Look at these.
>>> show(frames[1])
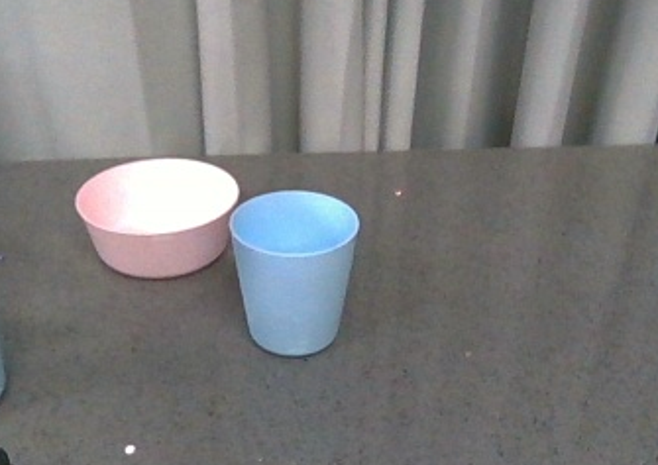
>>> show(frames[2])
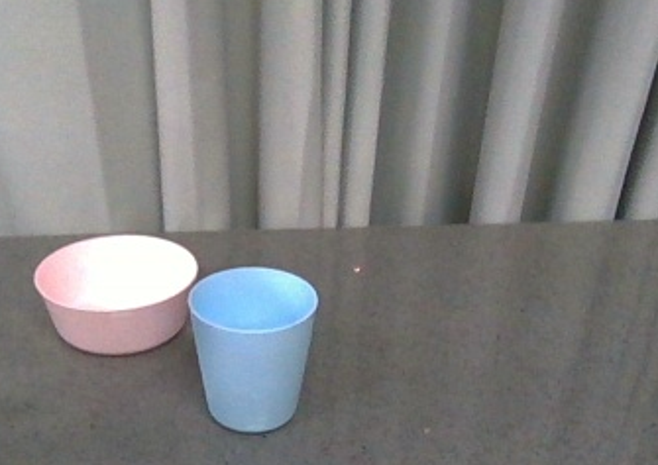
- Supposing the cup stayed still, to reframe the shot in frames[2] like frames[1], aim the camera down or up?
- Down.
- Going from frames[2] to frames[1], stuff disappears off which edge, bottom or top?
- Top.
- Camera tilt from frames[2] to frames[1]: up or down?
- Down.
